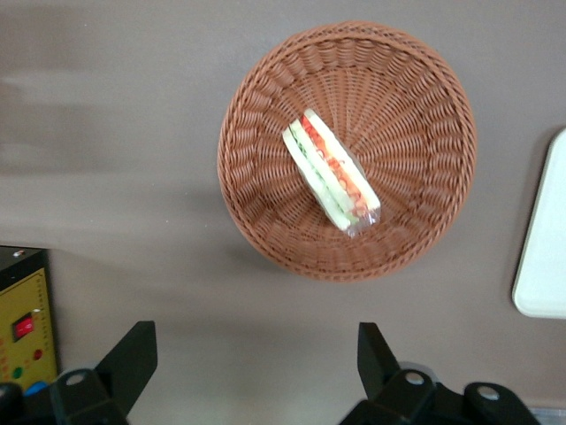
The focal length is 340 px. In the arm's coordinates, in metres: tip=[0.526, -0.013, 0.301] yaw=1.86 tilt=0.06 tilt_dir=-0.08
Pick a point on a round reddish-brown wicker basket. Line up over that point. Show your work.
Round reddish-brown wicker basket: pixel (382, 88)
Where the gripper would land: (279, 208)
Error right in the picture ~ 0.127 m
Error up in the picture ~ 0.145 m
Picture right, in the arm's axes = (cos(yaw), sin(yaw)) = (cos(1.86), sin(1.86)) = (-0.285, 0.958)
Picture up, in the arm's axes = (-sin(yaw), cos(yaw)) = (-0.958, -0.285)
Move = error right * picture right + error up * picture up = 0.127 * (-0.285, 0.958) + 0.145 * (-0.958, -0.285) = (-0.175, 0.080) m
Goal = tip + move = (0.526, -0.013) + (-0.175, 0.080) = (0.351, 0.067) m
Distance to move = sqrt((-0.175)**2 + 0.080**2) = 0.192 m
Lined up before the move (within 0.02 m)? 0.192 >= 0.02, so no
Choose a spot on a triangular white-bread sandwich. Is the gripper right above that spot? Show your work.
Triangular white-bread sandwich: pixel (337, 216)
Where the gripper would land: (279, 208)
Error right in the picture ~ 0.061 m
Error up in the picture ~ 0.013 m (measured in the arm's xy plane; from this camera angle, the point appears below the landing spot)
Picture right, in the arm's axes = (cos(yaw), sin(yaw)) = (cos(1.86), sin(1.86)) = (-0.285, 0.958)
Picture up, in the arm's axes = (-sin(yaw), cos(yaw)) = (-0.958, -0.285)
Move = error right * picture right + error up * picture up = 0.061 * (-0.285, 0.958) + 0.013 * (-0.958, -0.285) = (-0.030, 0.055) m
Goal = tip + move = (0.526, -0.013) + (-0.030, 0.055) = (0.496, 0.042) m
Distance to move = sqrt((-0.030)**2 + 0.055**2) = 0.063 m
Lined up (within 0.02 m)? 0.063 >= 0.02, so no
